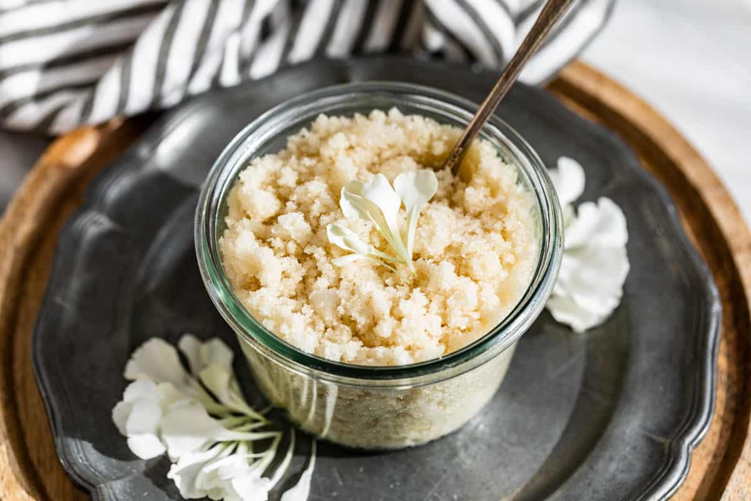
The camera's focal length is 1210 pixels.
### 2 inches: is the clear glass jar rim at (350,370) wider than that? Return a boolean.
true

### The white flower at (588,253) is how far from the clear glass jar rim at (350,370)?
~4.2 inches

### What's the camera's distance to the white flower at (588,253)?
~14.3 inches

